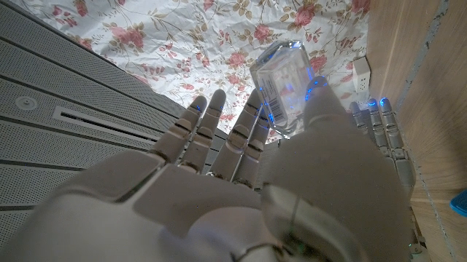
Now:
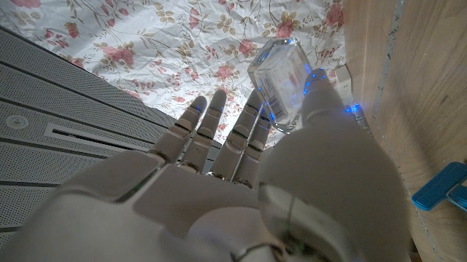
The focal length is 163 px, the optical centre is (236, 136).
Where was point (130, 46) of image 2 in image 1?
[140, 28]
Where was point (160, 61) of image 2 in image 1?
[170, 45]
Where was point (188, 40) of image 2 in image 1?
[201, 23]
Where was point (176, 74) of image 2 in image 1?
[186, 60]
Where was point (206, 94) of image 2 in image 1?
[216, 83]
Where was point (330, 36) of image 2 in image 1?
[353, 23]
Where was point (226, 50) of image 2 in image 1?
[240, 35]
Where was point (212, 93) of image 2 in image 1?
[222, 81]
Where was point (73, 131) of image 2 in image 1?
[81, 115]
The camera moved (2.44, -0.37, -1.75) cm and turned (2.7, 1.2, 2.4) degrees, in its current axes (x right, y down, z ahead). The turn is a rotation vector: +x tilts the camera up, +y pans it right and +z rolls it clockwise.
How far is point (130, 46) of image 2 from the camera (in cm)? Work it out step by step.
Match in image 1: (140, 28)
Lens distortion: small, but non-square pixels can throw off triangulation
Depth ~ 54.4 cm
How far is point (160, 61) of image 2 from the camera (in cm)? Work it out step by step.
Match in image 1: (170, 45)
Lens distortion: small, but non-square pixels can throw off triangulation
Depth ~ 57.9 cm
